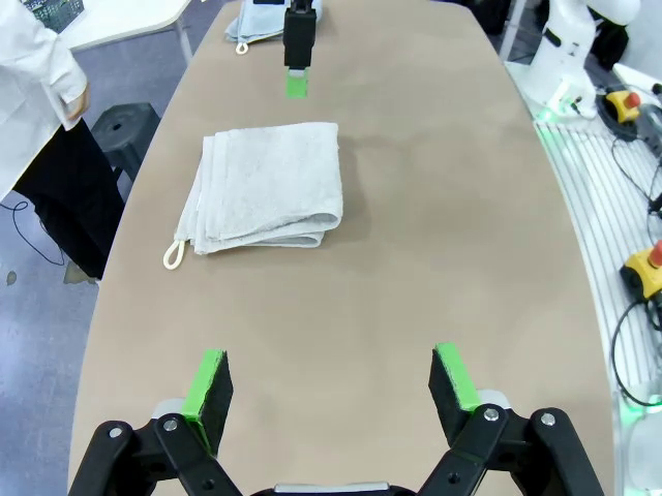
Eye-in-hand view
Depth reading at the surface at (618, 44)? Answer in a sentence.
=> Along the camera's viewing axis, the surface at (618, 44) is 76.6 cm out.
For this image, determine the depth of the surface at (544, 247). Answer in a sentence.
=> The estimated depth of the surface at (544, 247) from the camera is 41.4 cm.
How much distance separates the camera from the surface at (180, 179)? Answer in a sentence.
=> From where the picture was taken, the surface at (180, 179) is about 46.9 cm away.
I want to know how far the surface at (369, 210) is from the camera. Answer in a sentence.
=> The camera sees the surface at (369, 210) at a depth of 44.0 cm.
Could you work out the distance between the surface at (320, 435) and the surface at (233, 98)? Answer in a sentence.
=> The direct distance between the surface at (320, 435) and the surface at (233, 98) works out to 49.6 cm.
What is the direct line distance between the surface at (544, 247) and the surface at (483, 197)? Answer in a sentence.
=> The vector from the surface at (544, 247) to the surface at (483, 197) has a length of 10.1 cm.
